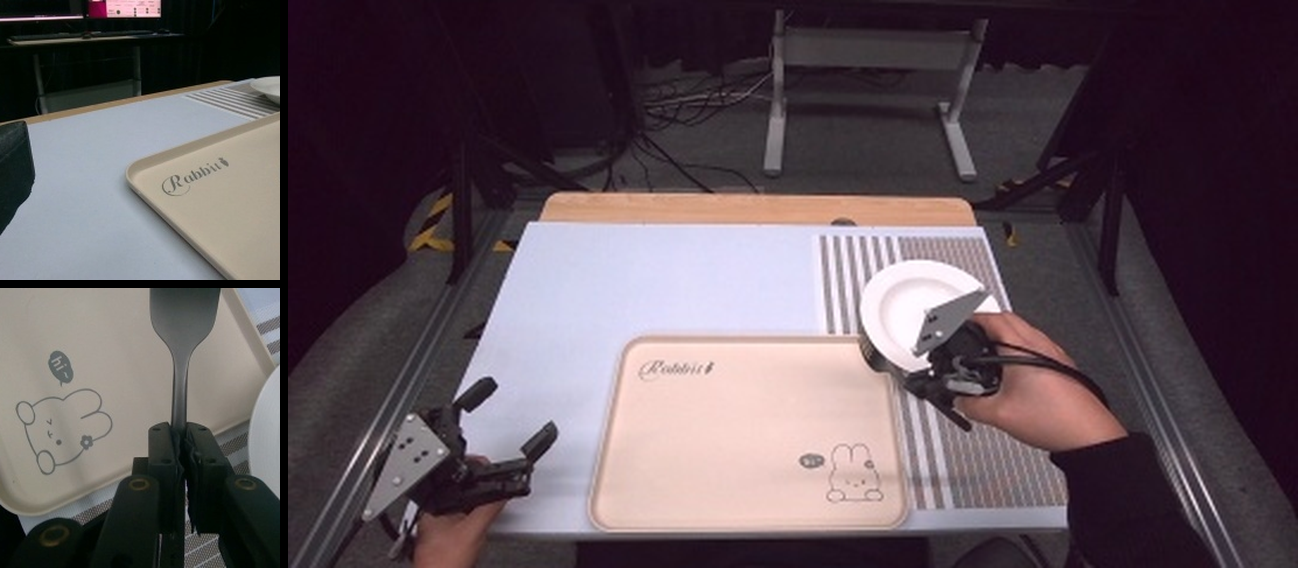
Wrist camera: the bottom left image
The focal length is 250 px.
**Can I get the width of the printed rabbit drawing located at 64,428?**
~2.6 inches

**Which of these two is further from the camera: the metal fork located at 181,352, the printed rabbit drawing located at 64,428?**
the printed rabbit drawing

